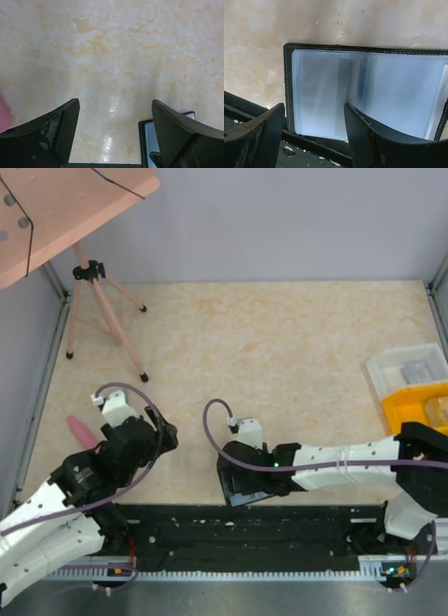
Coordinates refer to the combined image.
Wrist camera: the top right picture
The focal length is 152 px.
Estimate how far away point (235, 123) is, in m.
0.21
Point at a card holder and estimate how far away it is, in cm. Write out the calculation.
Location: (379, 91)
Edge pixels: (292, 92), (446, 99)
Size in the image = √((446 − 292)² + (99 − 92)²) = 154 px
True size ≈ 14.2 cm
Distance = focal length × true size / size in the image = 152 × 14.2 / 154 = 14.0 cm
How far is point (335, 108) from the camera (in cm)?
15.7
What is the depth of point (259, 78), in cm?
17.5
